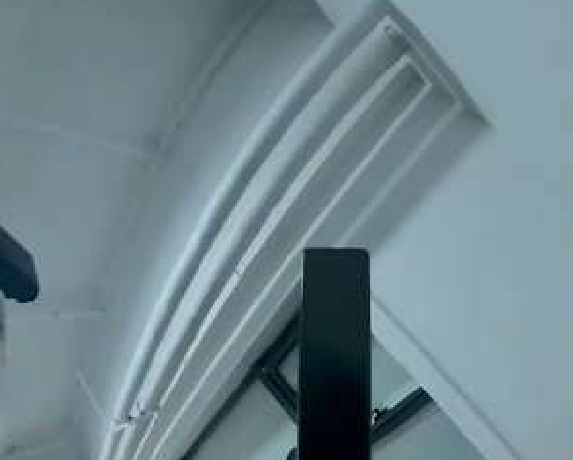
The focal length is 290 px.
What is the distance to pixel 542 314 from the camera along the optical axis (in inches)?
35.38

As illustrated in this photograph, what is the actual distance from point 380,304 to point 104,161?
2064 millimetres

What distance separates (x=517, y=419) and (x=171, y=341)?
1.798 meters

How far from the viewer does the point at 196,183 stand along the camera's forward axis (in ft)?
6.481

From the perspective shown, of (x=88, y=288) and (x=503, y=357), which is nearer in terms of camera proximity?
(x=503, y=357)

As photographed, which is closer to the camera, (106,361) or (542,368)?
(542,368)

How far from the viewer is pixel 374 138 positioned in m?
1.440

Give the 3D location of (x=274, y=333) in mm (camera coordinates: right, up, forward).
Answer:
(-90, -658, 1835)

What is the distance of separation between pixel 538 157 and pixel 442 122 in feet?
1.482

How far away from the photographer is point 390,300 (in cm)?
127.2

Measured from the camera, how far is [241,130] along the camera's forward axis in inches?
71.72

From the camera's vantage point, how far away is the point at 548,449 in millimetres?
722

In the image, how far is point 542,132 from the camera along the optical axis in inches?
32.26

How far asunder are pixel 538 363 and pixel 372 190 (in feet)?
3.576

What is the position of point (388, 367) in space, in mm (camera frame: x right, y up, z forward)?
(587, -780, 1511)

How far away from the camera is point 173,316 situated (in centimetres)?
142.7

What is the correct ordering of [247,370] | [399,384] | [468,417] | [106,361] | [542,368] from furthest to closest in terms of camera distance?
1. [106,361]
2. [247,370]
3. [399,384]
4. [468,417]
5. [542,368]
